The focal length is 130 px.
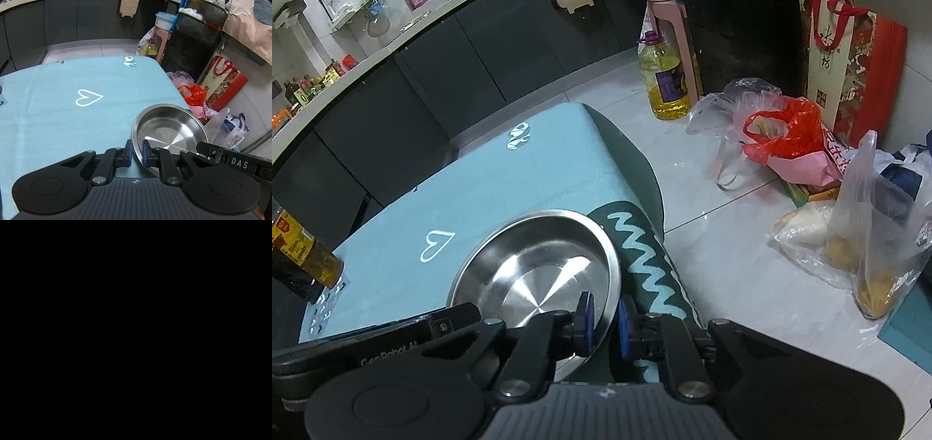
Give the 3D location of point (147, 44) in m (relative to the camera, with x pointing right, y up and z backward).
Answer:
(0.103, 0.624, -1.028)

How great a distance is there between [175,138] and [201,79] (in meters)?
0.95

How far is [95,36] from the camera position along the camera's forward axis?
128.6 centimetres

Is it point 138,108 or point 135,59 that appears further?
point 135,59

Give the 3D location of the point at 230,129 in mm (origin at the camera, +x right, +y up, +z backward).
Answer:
(576, -98, -617)

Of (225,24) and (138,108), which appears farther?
(225,24)

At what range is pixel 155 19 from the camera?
1260mm

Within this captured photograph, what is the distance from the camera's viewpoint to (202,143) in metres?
0.15

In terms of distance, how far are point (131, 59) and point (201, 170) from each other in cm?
32.0

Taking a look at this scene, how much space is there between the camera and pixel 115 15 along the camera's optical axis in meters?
1.12

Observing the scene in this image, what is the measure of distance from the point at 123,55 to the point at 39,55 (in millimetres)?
962

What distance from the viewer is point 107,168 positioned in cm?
7.2

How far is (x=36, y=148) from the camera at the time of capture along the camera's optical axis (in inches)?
5.56

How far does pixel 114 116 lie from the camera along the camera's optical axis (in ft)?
0.67

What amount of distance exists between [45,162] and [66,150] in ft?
0.12

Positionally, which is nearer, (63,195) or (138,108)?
(63,195)

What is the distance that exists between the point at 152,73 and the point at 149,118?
15.2 cm

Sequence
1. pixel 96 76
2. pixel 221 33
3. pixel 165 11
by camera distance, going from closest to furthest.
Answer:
pixel 96 76 < pixel 221 33 < pixel 165 11

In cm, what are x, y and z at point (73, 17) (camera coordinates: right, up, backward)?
(-68.6, 106.1, -98.0)

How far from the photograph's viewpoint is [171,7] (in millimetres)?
1117

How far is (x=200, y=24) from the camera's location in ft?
1.85

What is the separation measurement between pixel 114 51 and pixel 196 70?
958mm

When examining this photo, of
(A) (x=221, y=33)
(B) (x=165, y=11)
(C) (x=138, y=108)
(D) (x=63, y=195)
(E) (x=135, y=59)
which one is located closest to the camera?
(D) (x=63, y=195)
